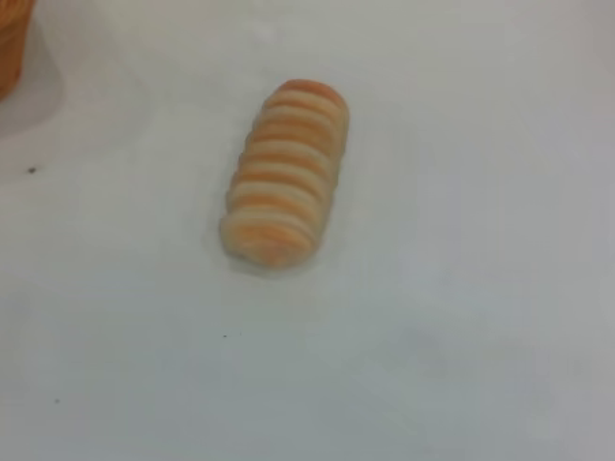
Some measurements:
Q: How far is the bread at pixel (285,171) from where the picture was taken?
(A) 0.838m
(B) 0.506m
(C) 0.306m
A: (B)
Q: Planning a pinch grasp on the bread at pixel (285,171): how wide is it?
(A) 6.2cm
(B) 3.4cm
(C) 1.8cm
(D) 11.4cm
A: (A)
